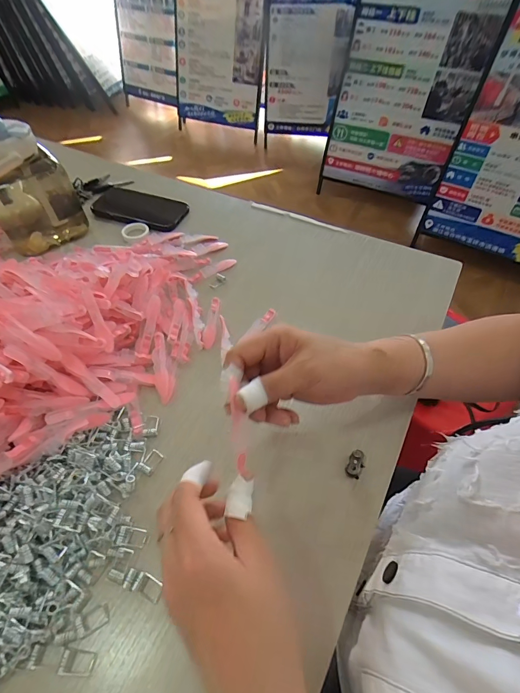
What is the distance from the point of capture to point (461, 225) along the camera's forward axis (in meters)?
1.449

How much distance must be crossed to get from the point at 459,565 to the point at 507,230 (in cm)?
156.7

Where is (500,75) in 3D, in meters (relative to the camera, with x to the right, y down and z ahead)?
(0.808, -0.908, 1.202)

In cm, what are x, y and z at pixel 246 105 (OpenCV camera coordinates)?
(-8.4, -152.4, 226.2)

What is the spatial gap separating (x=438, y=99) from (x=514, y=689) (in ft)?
6.112

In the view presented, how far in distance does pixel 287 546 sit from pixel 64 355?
0.895 feet

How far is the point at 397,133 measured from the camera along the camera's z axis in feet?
5.222

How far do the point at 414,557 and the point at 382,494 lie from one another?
0.099 metres

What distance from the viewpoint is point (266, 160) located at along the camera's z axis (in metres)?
2.345

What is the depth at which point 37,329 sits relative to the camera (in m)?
0.356

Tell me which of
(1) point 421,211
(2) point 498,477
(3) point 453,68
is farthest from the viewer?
(1) point 421,211

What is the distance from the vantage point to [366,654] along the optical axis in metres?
0.221

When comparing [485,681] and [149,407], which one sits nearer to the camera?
[485,681]

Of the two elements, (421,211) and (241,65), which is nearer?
(421,211)

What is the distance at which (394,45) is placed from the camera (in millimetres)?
1480

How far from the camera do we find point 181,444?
35.2 cm

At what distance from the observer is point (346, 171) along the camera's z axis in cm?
177.3

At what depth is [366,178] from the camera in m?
1.728

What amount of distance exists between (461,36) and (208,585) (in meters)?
1.870

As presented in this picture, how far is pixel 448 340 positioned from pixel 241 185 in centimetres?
192.1

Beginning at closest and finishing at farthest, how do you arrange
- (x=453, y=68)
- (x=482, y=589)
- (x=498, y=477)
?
(x=482, y=589) < (x=498, y=477) < (x=453, y=68)

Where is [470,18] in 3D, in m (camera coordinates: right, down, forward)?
(0.756, -1.179, 1.287)

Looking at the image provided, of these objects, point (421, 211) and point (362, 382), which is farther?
point (421, 211)
